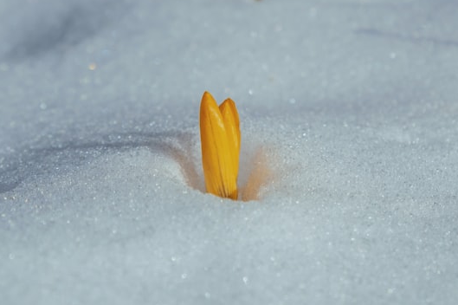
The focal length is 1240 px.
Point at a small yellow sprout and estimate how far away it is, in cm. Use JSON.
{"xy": [220, 146], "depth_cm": 46.7}
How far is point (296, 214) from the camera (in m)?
0.457
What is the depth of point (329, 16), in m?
0.613
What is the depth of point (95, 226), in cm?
44.6
